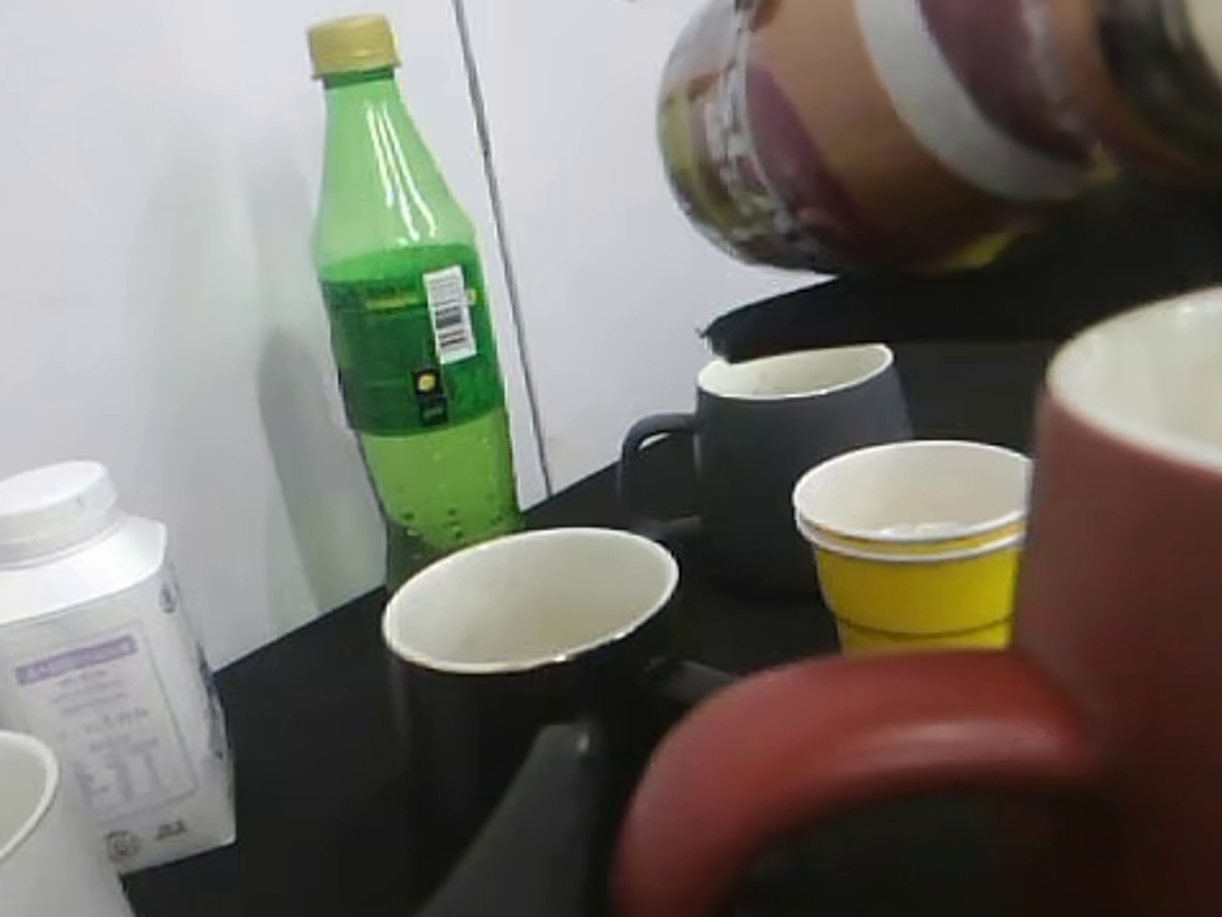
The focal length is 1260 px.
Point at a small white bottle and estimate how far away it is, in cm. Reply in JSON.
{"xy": [85, 651], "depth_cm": 36.3}
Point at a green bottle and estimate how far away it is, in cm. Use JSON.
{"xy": [406, 316], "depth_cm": 44.8}
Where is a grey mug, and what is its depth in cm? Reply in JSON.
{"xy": [787, 446], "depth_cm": 46.5}
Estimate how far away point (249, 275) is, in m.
0.509
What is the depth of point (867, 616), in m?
0.358
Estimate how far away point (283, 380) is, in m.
0.524
